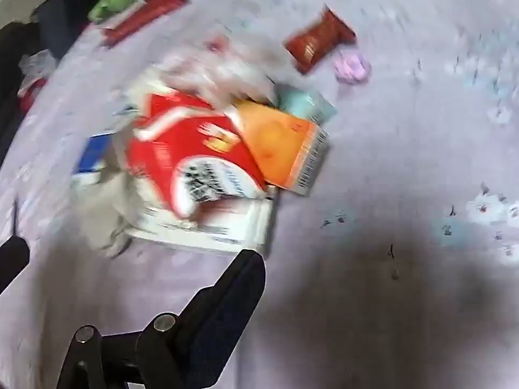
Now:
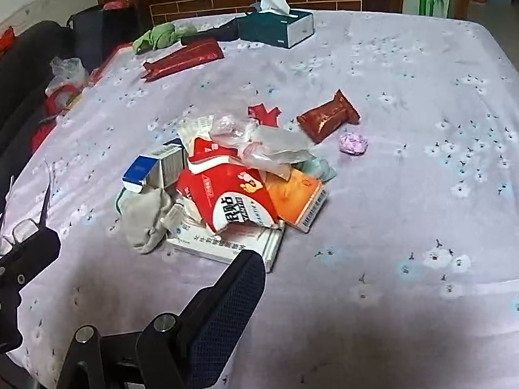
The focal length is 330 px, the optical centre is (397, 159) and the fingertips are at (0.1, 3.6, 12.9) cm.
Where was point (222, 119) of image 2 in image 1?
[180, 61]
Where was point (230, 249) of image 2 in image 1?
[209, 235]
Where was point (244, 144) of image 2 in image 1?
[209, 86]
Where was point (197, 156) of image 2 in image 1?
[148, 118]
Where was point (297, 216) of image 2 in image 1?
[289, 175]
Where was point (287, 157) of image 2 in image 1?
[266, 94]
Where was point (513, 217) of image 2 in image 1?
out of view
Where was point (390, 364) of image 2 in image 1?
[439, 367]
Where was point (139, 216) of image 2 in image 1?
[101, 212]
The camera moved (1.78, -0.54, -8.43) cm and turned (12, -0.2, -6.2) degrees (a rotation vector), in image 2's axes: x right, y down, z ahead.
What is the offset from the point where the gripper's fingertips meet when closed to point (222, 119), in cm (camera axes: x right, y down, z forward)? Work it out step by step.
In image 1: (180, 61)
Lens distortion: too large to triangulate
Depth ≈ 27.8 cm
Right of the camera ≈ -16.5 cm
Down from the camera ≈ -3.8 cm
Offset = (right, down, depth) - fingertips = (-16.5, -3.8, 27.8) - (0.1, 3.6, 12.9) = (-16.6, -7.4, 14.9) cm
Between the fingers? no
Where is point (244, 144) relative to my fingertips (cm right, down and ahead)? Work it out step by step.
In image 1: (209, 86)
Lens distortion: too large to triangulate
Depth ≈ 27.2 cm
Right of the camera ≈ -13.7 cm
Down from the camera ≈ -1.3 cm
Offset = (right, down, depth) - fingertips = (-13.7, -1.3, 27.2) - (0.1, 3.6, 12.9) = (-13.8, -4.9, 14.3) cm
Between the fingers? no
